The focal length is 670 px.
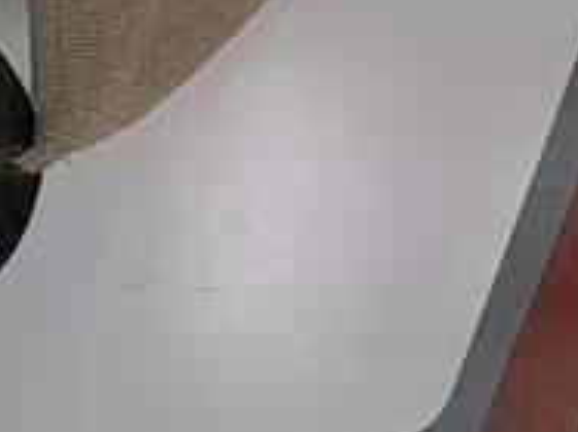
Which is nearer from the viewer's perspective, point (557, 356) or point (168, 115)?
point (168, 115)

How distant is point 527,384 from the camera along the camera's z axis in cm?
251.0

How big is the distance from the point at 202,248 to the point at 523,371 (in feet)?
7.63

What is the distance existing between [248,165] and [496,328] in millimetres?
2018

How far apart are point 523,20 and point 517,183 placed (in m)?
0.13

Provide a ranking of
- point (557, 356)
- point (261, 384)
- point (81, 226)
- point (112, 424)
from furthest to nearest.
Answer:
1. point (557, 356)
2. point (261, 384)
3. point (112, 424)
4. point (81, 226)

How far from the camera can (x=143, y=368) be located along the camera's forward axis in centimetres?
38.4

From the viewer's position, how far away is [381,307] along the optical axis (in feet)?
1.60

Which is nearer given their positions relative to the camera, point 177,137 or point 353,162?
point 177,137

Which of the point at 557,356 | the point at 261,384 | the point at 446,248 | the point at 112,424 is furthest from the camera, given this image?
the point at 557,356

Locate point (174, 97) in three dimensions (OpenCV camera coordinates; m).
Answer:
(-0.057, -0.059, 0.329)

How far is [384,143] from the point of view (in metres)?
0.43

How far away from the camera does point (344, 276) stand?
45.3 cm

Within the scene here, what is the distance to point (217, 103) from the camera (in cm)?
34.5

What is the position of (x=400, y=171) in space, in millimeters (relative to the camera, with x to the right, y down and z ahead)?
(73, -30, 446)

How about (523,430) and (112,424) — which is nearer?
(112,424)

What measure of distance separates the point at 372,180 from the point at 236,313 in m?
0.12

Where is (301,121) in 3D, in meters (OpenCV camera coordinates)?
(0.007, -0.054, 0.382)

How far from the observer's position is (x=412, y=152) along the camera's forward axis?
0.45m

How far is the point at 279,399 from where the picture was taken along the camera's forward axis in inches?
18.20

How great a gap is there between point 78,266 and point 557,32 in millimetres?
374

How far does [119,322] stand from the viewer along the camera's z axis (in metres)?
0.36

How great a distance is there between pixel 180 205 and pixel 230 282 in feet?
0.21
